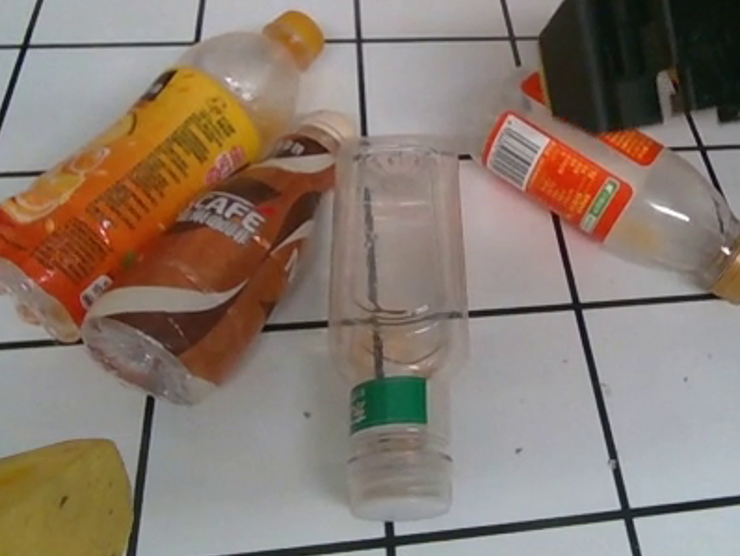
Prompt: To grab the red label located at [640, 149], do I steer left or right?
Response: right

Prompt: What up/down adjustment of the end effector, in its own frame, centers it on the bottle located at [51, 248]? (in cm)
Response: down: 7.1

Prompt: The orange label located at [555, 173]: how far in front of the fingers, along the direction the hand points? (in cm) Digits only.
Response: 26.0

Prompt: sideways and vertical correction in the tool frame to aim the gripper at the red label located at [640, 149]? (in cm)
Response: right: 7.7; down: 5.9

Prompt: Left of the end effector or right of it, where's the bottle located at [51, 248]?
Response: left

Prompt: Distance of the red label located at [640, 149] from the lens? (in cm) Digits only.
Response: 35.5

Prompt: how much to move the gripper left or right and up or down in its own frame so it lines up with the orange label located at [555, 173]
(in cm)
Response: right: 3.6; down: 7.1

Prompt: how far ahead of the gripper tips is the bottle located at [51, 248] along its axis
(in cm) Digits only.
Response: 18.6

